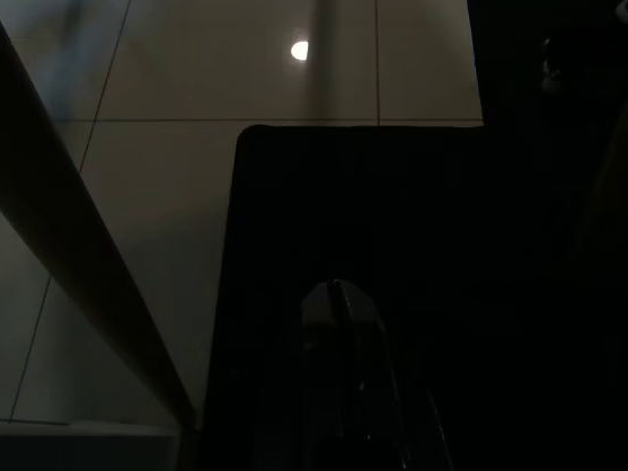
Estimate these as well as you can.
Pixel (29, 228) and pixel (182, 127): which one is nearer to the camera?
pixel (29, 228)
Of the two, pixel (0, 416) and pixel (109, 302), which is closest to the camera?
pixel (109, 302)
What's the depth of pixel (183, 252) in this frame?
32.6 inches
